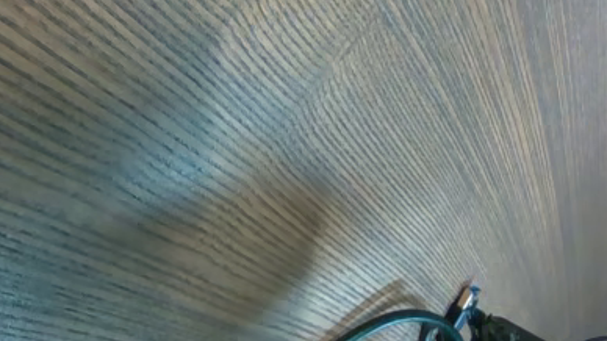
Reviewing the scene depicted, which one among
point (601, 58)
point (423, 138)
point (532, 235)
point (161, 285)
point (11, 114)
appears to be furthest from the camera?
point (532, 235)

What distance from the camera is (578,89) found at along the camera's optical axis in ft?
0.91

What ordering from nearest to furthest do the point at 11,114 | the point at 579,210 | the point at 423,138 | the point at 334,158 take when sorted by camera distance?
the point at 11,114, the point at 334,158, the point at 423,138, the point at 579,210

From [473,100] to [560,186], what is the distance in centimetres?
16.3

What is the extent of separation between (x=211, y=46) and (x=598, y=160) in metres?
0.33

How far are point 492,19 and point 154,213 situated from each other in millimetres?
138

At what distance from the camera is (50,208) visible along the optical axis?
105mm

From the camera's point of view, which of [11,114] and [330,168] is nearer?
[11,114]

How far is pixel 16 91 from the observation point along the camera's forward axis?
0.09 metres

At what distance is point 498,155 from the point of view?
0.816 ft

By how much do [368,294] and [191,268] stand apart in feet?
0.35

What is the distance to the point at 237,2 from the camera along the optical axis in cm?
11.3

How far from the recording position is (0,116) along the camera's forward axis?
88mm

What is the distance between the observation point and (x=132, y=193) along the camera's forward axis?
117 millimetres

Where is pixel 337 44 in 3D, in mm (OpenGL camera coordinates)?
(9, 35, -141)

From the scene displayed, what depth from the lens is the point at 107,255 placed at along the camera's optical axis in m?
0.12

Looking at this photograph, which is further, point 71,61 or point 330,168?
point 330,168

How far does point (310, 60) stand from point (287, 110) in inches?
0.58

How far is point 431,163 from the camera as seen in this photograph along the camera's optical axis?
20.9 cm

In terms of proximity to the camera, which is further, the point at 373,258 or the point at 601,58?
the point at 601,58

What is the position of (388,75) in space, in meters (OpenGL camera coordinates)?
(0.026, 0.030, -0.163)

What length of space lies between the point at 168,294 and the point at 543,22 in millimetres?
181

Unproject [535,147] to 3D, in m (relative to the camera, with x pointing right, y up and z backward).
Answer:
(0.118, 0.012, -0.277)
